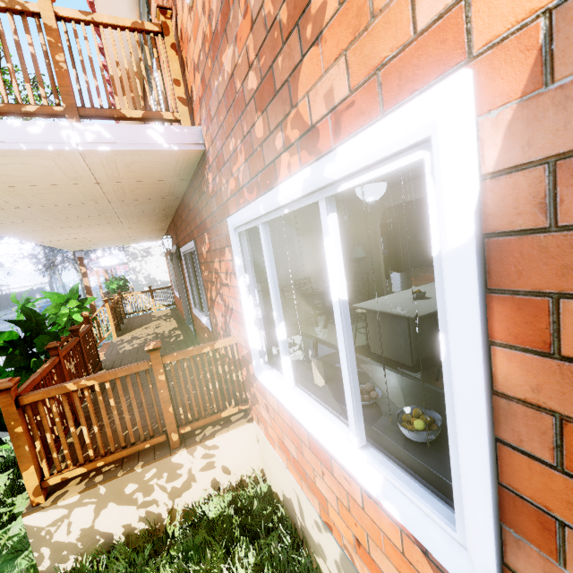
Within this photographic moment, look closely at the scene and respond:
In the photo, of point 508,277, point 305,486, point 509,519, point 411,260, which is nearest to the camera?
point 508,277

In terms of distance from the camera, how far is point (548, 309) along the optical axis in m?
0.57

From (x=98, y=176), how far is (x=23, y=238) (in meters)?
4.64

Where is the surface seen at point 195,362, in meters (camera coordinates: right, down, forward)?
(-1.65, 1.37, 5.20)

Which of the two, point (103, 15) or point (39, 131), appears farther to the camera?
point (103, 15)

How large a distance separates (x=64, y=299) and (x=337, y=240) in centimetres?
897

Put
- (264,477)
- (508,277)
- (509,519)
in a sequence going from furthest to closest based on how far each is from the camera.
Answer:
(264,477)
(509,519)
(508,277)

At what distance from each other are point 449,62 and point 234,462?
3.54 meters

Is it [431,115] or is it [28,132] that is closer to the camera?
[431,115]

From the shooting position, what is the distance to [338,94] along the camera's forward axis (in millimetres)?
971

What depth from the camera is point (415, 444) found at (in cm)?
126

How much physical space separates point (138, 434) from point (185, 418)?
1.67ft

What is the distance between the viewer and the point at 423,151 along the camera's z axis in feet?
2.44

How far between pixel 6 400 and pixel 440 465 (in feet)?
10.0

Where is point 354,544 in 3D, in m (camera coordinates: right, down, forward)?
(0.36, 1.39, 1.55)

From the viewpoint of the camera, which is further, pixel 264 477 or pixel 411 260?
pixel 411 260

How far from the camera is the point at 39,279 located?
62.8 m

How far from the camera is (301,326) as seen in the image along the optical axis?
21.0ft

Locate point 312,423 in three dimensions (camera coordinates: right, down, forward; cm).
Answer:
(15, 80, 167)

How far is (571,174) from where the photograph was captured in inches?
19.7

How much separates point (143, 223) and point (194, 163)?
411 centimetres

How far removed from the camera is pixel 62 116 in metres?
2.36

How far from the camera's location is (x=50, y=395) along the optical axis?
241 centimetres
